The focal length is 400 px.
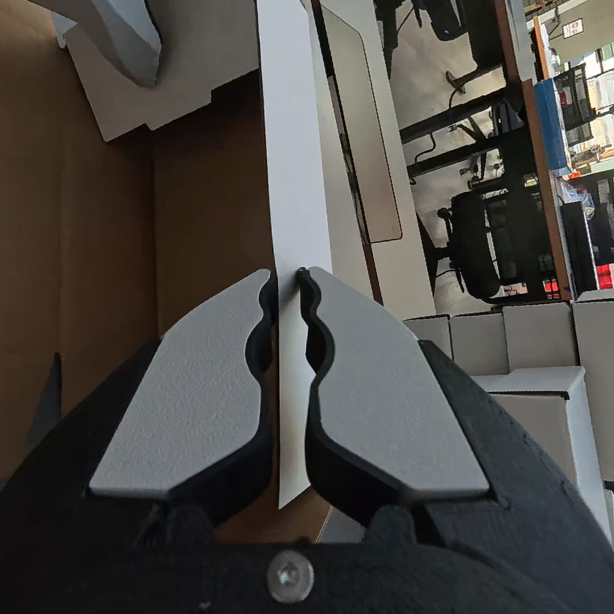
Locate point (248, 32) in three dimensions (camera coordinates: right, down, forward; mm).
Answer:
(-22, -103, 146)

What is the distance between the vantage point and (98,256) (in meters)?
0.19

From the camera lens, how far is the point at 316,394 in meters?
0.08

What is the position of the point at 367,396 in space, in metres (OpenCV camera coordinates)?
(0.012, 0.018, 0.081)

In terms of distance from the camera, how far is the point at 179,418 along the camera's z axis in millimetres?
75

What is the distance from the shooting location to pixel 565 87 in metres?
3.22

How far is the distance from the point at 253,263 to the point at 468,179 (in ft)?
13.73

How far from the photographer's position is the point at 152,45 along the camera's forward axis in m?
0.15

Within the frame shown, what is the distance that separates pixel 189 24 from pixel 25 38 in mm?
85

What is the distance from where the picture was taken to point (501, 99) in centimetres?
171.1

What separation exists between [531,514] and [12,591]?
73mm

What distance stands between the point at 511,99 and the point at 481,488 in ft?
6.31

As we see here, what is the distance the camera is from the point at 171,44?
160 mm

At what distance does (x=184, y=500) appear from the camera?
0.207ft

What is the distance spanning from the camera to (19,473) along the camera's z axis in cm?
6.4

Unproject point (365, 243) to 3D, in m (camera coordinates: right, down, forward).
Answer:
(0.062, -0.070, 0.433)
